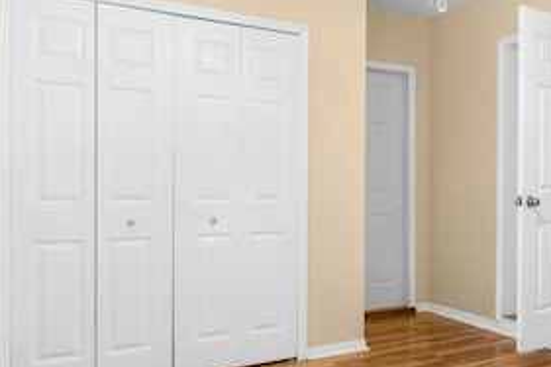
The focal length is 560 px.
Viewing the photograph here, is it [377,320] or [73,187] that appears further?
[377,320]

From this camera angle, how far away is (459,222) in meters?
4.45

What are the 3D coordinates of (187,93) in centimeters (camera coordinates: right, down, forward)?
(-46, -51, 337)

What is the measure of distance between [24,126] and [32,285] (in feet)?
2.60

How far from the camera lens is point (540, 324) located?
9.85ft

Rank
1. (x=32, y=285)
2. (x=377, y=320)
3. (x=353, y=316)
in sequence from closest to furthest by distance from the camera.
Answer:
(x=32, y=285) → (x=353, y=316) → (x=377, y=320)

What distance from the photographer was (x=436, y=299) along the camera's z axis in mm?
4710

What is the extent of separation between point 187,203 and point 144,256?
0.37m

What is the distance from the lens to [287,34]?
3593 millimetres

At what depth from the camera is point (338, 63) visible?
3704 mm

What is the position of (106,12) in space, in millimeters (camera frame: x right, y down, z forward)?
(-842, -897, 3243)

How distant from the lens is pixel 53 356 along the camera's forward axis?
313 cm

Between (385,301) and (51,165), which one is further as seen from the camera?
(385,301)

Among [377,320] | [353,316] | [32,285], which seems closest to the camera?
[32,285]

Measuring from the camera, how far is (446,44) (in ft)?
15.3

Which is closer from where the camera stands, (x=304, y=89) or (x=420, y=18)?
(x=304, y=89)

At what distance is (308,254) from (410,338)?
1051 millimetres

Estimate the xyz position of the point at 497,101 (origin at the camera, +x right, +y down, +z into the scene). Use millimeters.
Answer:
(1721, -643, 4075)

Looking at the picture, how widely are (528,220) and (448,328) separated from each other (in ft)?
4.88

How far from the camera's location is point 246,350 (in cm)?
346

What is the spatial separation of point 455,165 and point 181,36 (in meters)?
2.43

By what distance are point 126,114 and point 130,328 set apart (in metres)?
1.15

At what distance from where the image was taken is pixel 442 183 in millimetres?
4680
